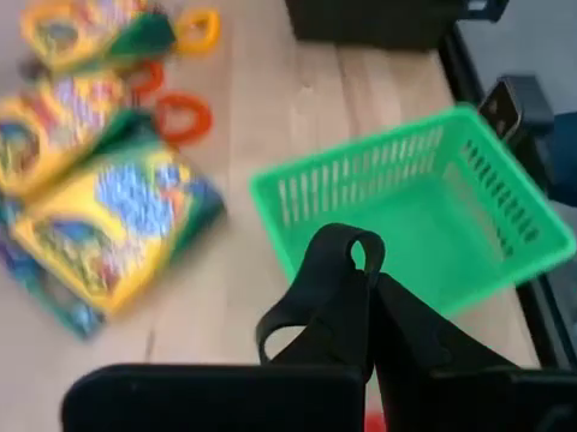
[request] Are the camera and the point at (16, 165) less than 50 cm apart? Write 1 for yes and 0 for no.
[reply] 1
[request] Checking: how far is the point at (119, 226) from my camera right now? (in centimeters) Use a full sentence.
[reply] In camera coordinates, the point at (119, 226) has a depth of 24.4 cm.
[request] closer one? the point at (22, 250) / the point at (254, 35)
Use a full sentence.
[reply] In the comparison between the point at (22, 250) and the point at (254, 35), the closer to the camera is the point at (22, 250).
